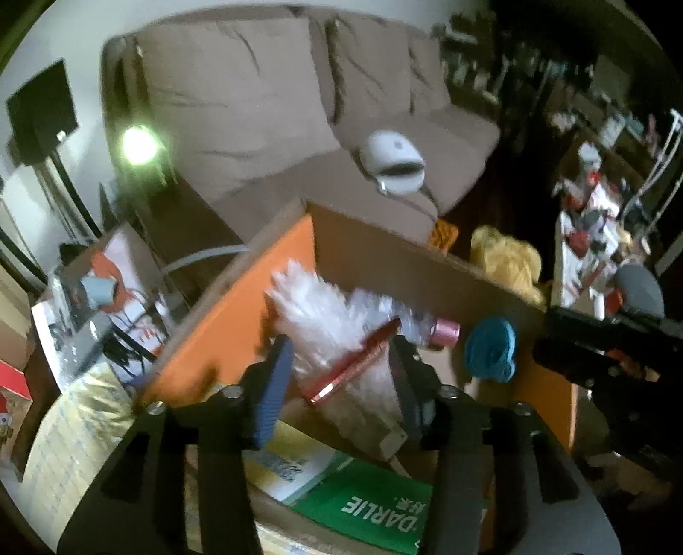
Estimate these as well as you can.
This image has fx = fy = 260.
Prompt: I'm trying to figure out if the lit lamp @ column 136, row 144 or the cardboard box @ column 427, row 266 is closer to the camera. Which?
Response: The cardboard box, it seems.

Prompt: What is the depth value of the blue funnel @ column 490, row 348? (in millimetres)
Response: The blue funnel @ column 490, row 348 sits about 236 millimetres away.

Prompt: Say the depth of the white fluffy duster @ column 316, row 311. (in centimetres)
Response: The white fluffy duster @ column 316, row 311 sits about 22.0 centimetres away.

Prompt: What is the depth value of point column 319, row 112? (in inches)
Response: Close to 29.0 inches.

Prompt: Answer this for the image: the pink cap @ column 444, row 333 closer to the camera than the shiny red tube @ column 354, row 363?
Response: no

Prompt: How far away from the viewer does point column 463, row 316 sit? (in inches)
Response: I'd estimate 10.2 inches.

